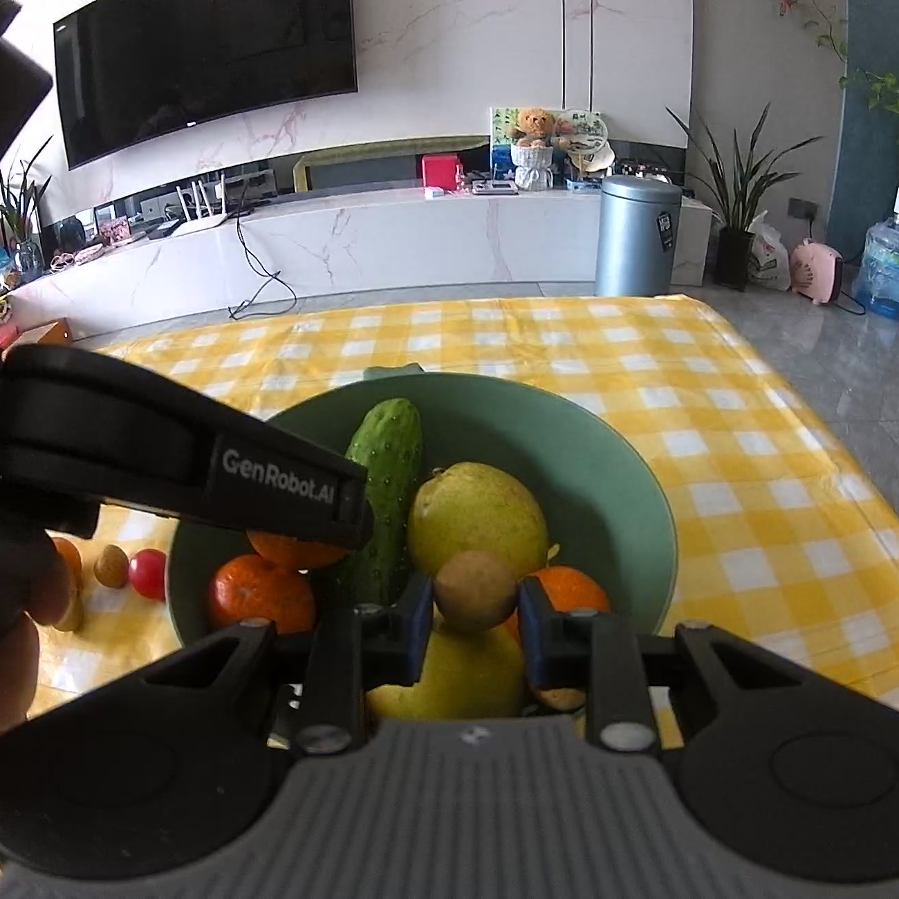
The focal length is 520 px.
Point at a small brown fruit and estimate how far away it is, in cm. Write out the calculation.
Position in the image: (475, 585)
Opposite edges: (475, 550), (475, 633)
Apparent size = 633 - 550 = 83 px
Actual size: about 2.3 cm
Distance from the camera = focal length * actual size / apparent size = 520 * 2.3 / 83 = 14.4 cm
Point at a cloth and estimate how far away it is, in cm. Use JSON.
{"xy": [797, 557], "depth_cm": 26.3}
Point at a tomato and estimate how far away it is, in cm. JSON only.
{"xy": [148, 563], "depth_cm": 24.4}
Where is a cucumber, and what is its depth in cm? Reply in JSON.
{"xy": [386, 441], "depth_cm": 23.9}
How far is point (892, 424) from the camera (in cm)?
106.1
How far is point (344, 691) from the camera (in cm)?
6.7
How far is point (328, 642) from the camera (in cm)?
8.2
